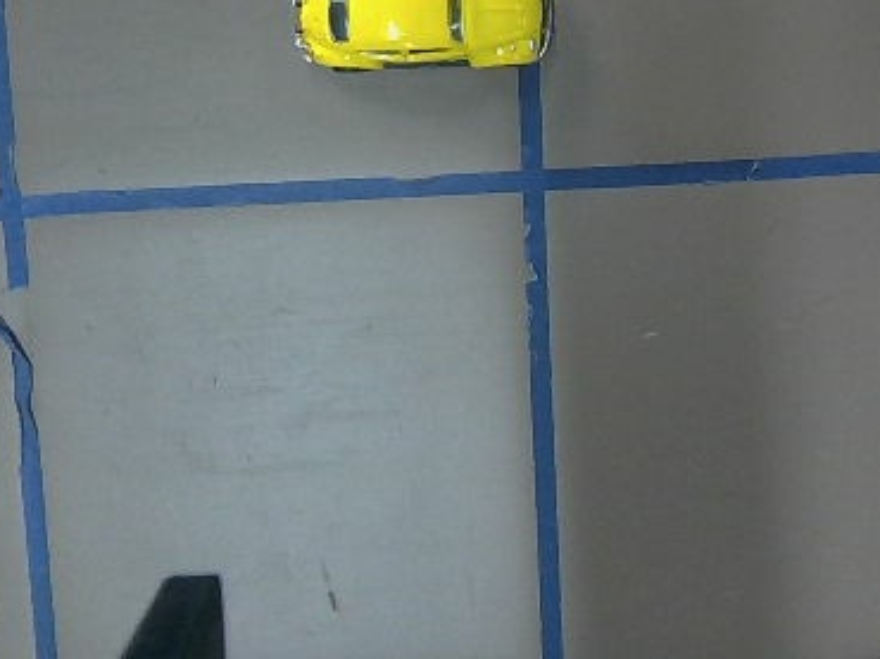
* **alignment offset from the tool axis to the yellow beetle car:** left 0.7 centimeters and up 10.4 centimeters
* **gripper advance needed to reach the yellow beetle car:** 32.4 centimeters
